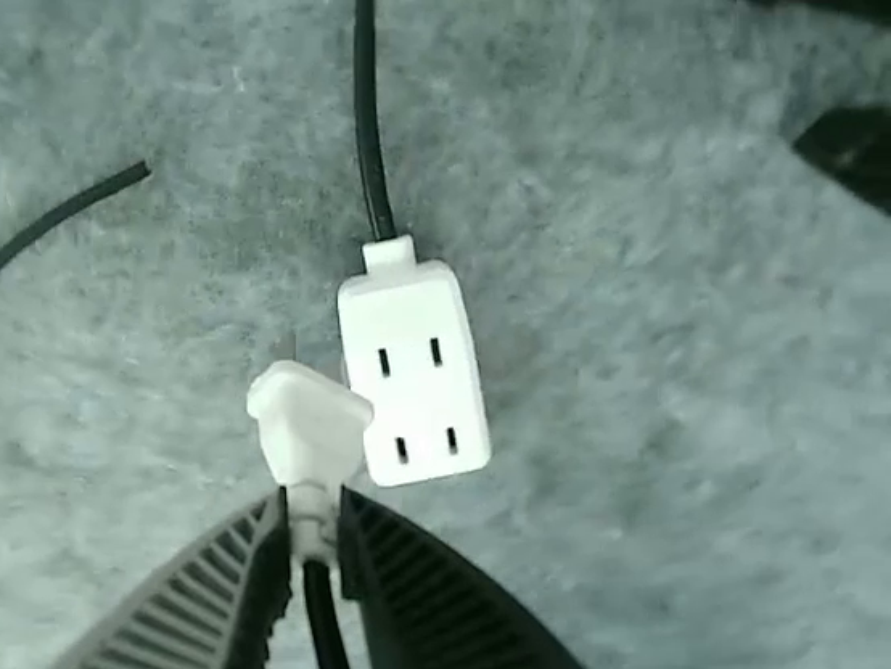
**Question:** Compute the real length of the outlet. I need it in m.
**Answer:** 0.057 m

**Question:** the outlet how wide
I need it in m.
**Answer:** 0.030 m

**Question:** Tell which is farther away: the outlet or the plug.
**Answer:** the outlet

